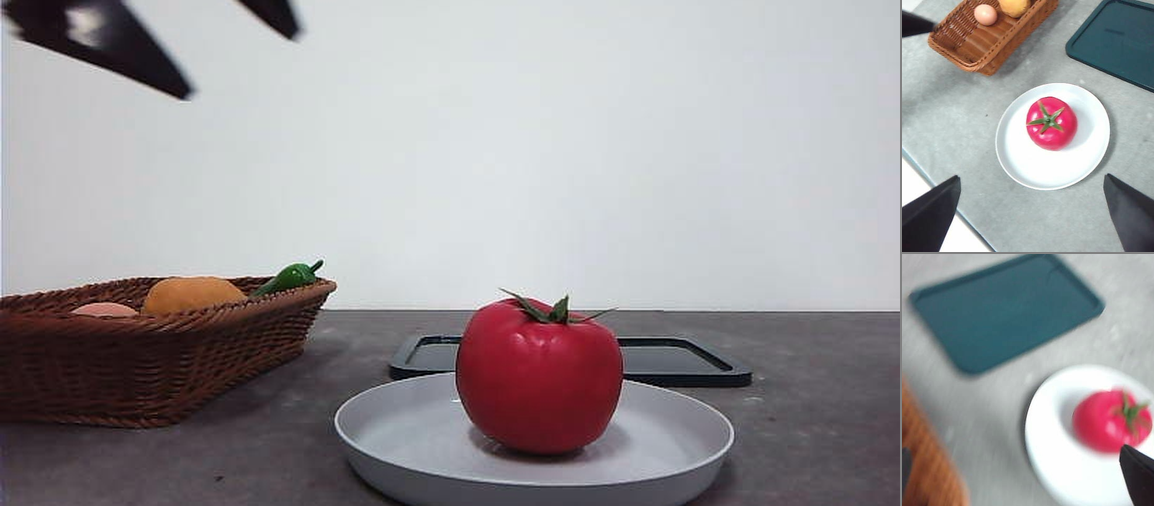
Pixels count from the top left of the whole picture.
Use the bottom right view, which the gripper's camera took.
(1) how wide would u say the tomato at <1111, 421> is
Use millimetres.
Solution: 82
